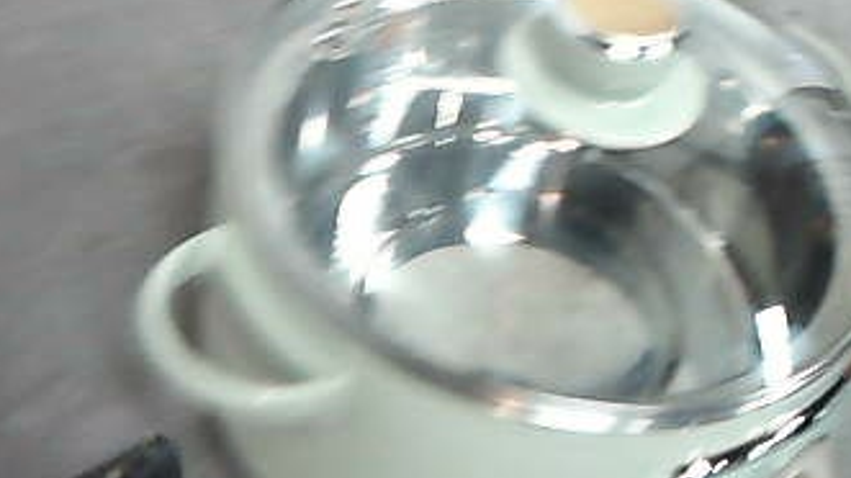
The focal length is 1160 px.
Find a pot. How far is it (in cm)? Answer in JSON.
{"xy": [507, 386], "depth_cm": 33.5}
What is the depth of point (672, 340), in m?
0.51
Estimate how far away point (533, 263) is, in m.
0.55
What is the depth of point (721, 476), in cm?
35.9
